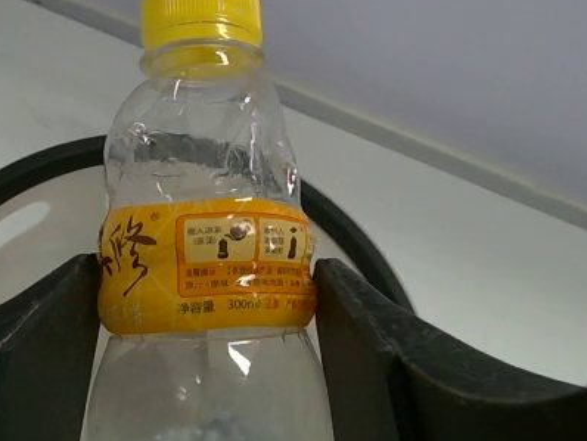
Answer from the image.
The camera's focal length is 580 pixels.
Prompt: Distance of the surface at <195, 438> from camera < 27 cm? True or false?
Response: True.

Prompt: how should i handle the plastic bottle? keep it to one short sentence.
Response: grip it gently, since the thin plastic can crush easily.

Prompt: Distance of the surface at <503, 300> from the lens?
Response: About 54.7 cm.

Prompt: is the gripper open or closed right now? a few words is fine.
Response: partly open, around a bottle

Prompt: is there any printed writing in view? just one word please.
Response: yes

